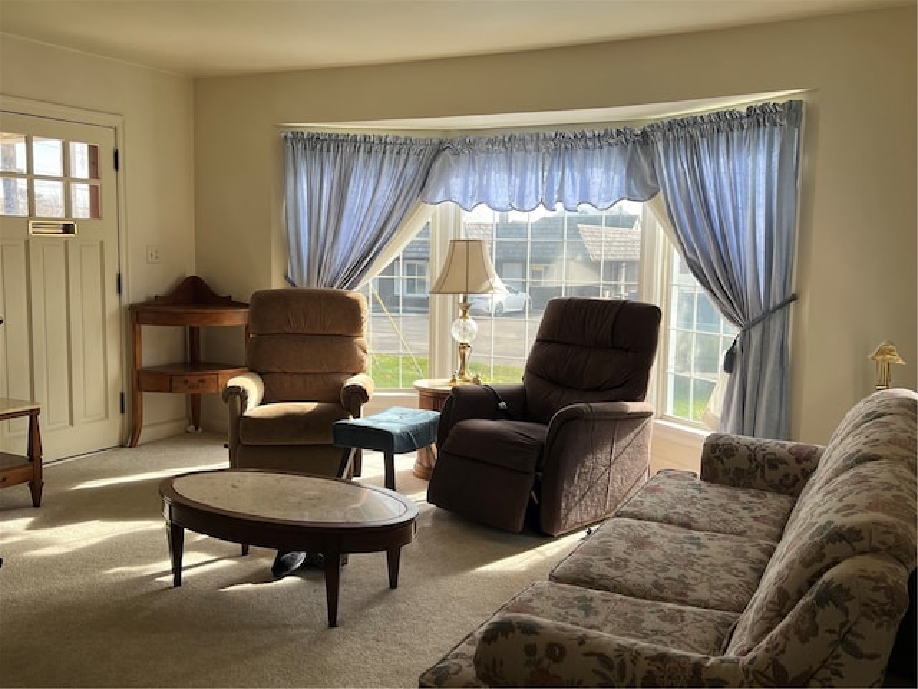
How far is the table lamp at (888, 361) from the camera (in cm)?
352.3
